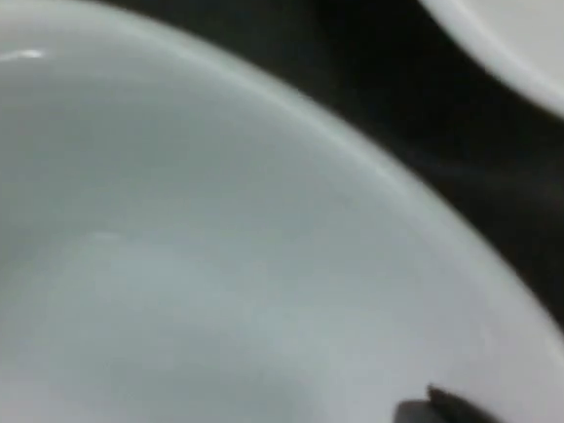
Measured point to point, the surface at (76, 417) and the surface at (332, 53) are 2.9 inches apart.
Judging by eye, the surface at (547, 244) is 6.0 inches from the camera.
From the surface at (89, 376) to the surface at (521, 214) it is 3.0 inches.
